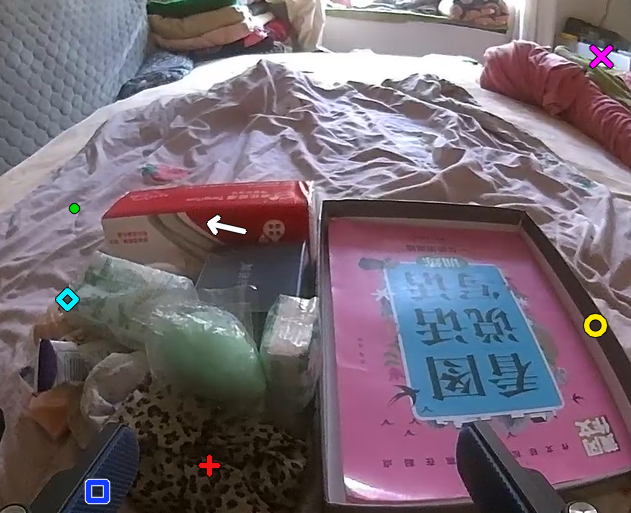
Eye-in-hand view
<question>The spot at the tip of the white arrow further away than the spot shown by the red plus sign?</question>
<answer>yes</answer>
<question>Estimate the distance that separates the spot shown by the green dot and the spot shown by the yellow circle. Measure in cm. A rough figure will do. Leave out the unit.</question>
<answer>61</answer>
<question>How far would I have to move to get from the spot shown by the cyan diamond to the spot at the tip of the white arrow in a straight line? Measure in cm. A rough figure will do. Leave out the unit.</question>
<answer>12</answer>
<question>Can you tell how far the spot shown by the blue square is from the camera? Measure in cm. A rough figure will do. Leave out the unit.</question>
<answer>7</answer>
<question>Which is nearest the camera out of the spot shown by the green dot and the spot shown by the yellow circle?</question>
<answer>spot shown by the yellow circle</answer>
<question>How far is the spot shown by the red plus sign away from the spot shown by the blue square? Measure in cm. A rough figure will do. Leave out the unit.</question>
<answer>12</answer>
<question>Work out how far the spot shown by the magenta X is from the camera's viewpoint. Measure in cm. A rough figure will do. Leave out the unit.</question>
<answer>211</answer>
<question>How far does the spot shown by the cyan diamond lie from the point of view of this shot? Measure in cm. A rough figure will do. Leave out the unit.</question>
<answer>23</answer>
